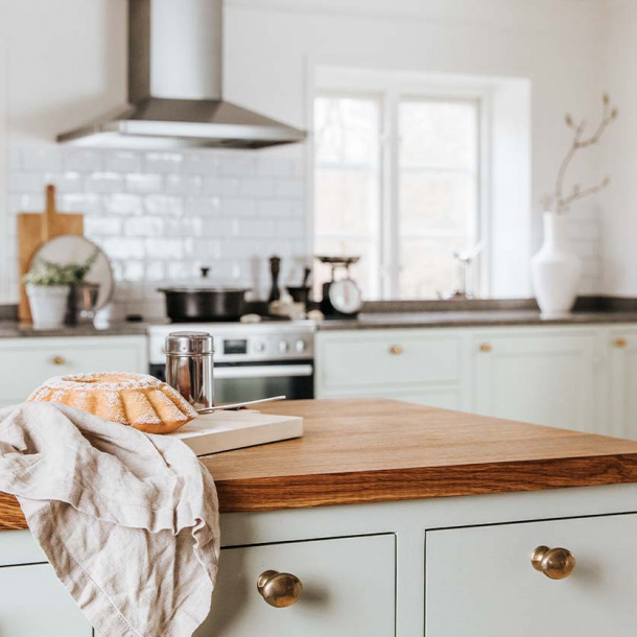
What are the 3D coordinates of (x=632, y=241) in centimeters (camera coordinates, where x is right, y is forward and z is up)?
(162, 601, 40)

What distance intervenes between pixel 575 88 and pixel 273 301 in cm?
209

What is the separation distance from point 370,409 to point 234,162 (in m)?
3.42

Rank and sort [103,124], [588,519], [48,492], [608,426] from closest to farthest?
[48,492], [588,519], [103,124], [608,426]

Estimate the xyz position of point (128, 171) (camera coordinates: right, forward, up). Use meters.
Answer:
(-0.85, 5.19, 0.66)

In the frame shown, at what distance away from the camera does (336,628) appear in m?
1.43

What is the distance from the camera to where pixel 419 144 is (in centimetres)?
611

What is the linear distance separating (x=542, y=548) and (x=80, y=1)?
4.17 metres

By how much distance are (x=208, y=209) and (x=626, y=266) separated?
2.24m

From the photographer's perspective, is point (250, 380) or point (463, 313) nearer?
point (250, 380)

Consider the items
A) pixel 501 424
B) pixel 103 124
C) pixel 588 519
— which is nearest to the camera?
pixel 588 519

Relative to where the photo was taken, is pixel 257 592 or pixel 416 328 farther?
pixel 416 328

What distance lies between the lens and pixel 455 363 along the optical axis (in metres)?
5.07

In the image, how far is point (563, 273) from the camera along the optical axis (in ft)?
18.8

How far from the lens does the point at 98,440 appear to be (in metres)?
1.34

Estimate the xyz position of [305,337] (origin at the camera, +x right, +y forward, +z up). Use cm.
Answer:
(-5, 480, -8)

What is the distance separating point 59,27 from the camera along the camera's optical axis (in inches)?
200

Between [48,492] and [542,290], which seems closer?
[48,492]

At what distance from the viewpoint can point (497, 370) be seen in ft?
16.9

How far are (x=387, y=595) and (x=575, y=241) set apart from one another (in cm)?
491

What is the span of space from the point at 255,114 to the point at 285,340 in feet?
3.31

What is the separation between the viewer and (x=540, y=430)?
183 cm

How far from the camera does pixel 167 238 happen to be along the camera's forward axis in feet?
17.3
